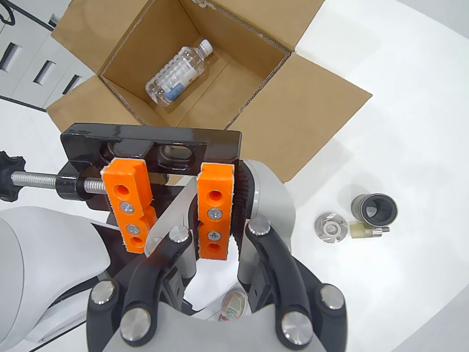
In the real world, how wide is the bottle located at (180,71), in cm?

7.3 centimetres.

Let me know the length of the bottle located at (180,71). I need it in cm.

19.3 centimetres.

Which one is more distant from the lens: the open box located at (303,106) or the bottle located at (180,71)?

The bottle.

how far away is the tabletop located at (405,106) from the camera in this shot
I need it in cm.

38.0 centimetres.

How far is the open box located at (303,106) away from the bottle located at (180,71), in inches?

13.1 inches.

